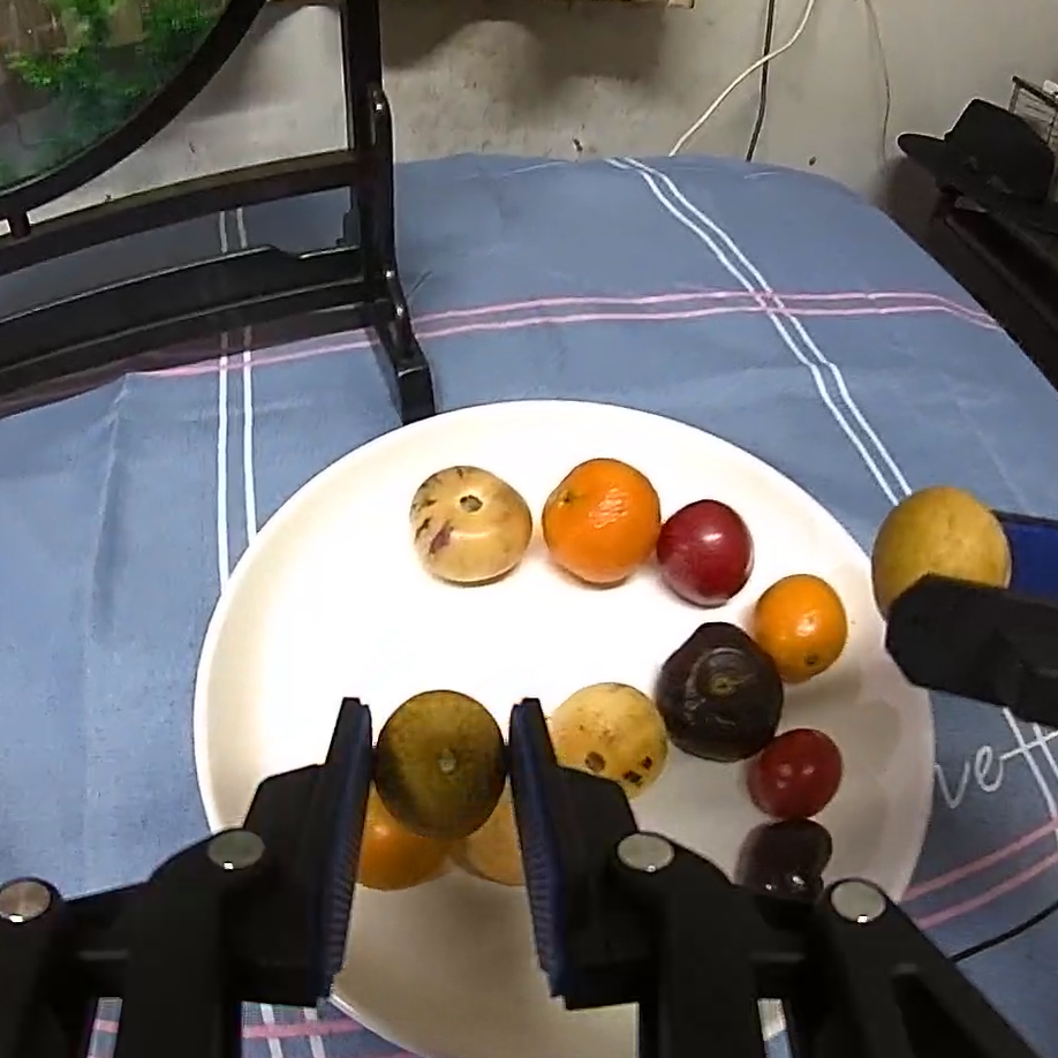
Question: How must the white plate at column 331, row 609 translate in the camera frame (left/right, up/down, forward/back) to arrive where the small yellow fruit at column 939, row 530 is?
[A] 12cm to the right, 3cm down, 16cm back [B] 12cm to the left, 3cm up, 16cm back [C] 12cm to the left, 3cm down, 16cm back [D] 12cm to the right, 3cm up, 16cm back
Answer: [D]

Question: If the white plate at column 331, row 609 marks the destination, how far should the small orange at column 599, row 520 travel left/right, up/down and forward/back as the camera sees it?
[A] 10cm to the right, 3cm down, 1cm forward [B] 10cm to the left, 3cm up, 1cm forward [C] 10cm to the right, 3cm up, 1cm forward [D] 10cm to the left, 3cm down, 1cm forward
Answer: [D]

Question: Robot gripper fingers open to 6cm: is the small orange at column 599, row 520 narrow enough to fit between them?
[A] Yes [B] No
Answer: [A]

